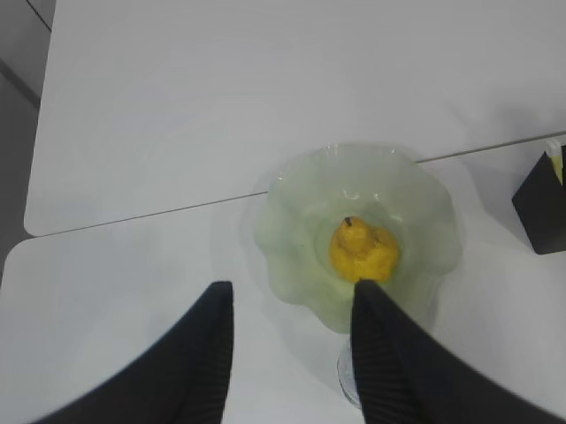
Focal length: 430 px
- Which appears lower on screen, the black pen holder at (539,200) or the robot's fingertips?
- In the picture, the robot's fingertips appear lower than the black pen holder at (539,200).
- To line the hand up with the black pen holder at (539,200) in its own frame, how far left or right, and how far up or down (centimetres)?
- Go 26.0 centimetres right and 9.3 centimetres down.
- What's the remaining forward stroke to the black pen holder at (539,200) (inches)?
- Roughly 12.7 inches.
